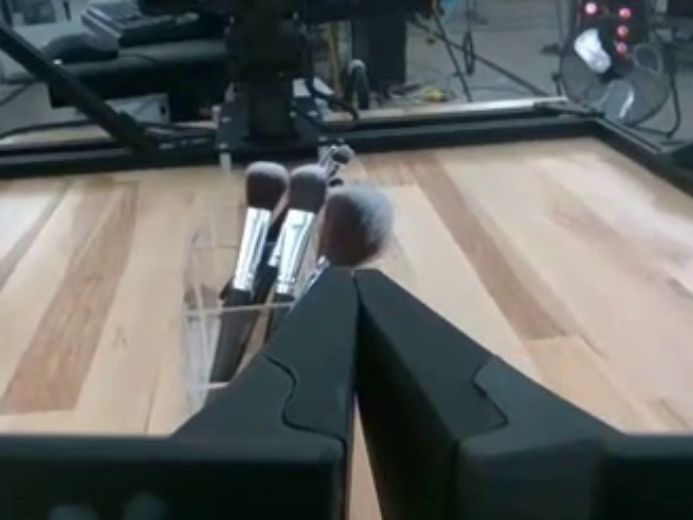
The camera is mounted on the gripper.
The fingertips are 8 inches off the table.
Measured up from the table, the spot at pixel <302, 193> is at 5 inches.
